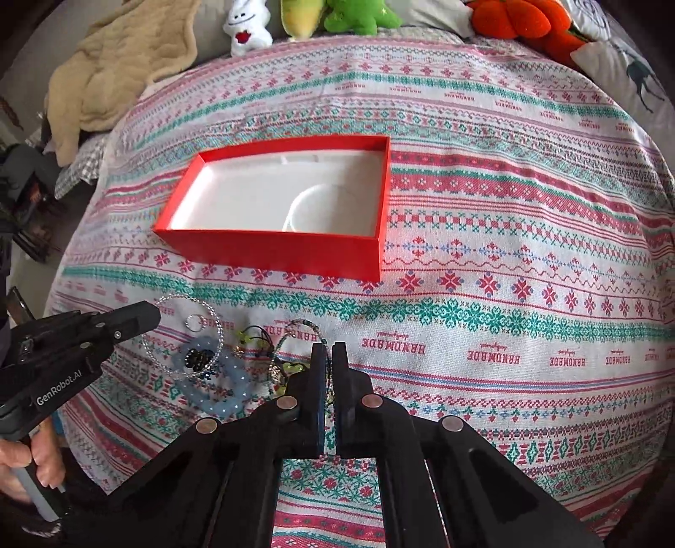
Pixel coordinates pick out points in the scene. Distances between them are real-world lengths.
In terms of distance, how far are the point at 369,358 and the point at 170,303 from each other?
18.1cm

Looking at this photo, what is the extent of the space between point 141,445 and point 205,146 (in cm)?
33.9

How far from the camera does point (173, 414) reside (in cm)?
17.1

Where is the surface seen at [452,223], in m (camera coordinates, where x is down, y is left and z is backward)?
(-0.049, -0.097, -0.186)

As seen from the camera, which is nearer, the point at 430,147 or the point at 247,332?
the point at 247,332

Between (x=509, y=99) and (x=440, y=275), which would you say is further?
(x=509, y=99)

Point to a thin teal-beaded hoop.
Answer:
[302, 324]

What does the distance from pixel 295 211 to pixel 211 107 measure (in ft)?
1.106

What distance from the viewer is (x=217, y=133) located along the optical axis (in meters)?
0.277

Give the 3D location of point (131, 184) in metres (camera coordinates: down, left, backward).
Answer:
(-0.165, 0.326, -0.311)

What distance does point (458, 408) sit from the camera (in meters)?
0.140

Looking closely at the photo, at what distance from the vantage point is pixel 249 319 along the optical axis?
0.607 feet

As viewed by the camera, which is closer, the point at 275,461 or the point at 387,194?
the point at 275,461

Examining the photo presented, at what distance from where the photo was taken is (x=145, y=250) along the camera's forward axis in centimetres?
22.6

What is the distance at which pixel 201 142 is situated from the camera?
0.270 meters

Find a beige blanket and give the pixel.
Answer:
(118,71)

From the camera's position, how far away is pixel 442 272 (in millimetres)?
171

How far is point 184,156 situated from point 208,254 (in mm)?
190

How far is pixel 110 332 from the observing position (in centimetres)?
11.8
